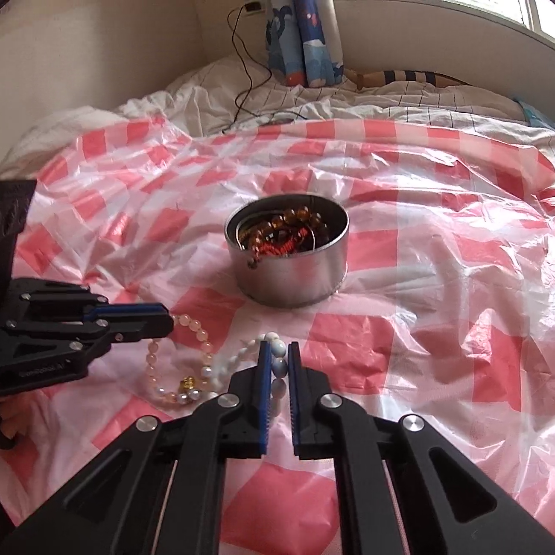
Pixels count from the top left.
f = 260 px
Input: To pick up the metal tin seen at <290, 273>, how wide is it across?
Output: 88 mm.
